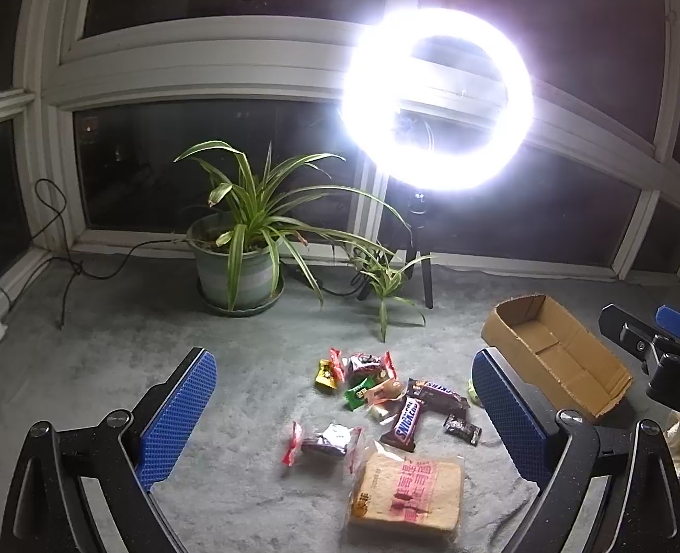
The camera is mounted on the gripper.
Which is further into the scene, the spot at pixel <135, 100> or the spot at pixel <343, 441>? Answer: the spot at pixel <135, 100>
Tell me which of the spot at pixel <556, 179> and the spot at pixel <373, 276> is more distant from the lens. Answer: the spot at pixel <556, 179>
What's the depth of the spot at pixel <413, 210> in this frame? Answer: 19.2 inches
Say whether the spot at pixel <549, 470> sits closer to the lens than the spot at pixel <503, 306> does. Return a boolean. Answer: true
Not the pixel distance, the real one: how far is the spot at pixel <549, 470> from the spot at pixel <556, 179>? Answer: 31.1 inches
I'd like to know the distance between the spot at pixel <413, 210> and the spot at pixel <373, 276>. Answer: 4.8 inches
